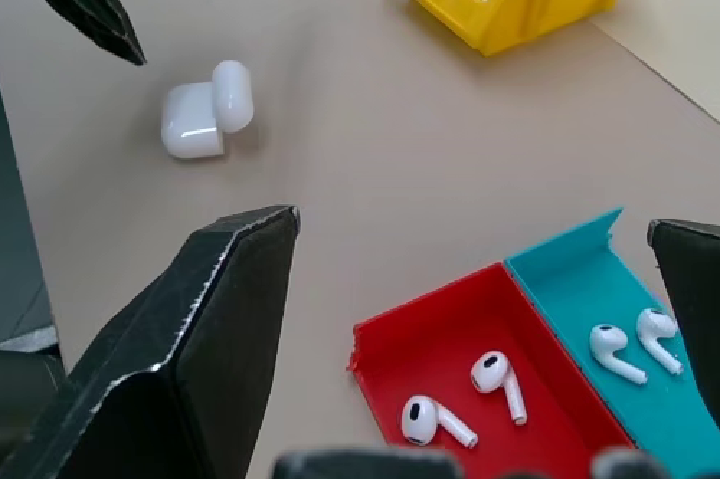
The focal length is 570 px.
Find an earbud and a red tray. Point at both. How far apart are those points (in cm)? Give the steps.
Earbud: at (491, 374), depth ≈ 23.6 cm
Red tray: at (421, 347), depth ≈ 25.2 cm
Difference across the image ≈ 3.1 cm
Depth difference = 25.2 − 23.6 = 1.6 cm
Straight-line distance = √(difference across the image² + depth difference²) = √(3.1² + 1.6²) = 3.5 cm
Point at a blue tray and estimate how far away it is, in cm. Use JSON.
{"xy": [575, 278], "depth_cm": 28.4}
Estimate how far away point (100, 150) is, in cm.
31.9
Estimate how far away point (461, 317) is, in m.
0.26
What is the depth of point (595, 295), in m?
0.28
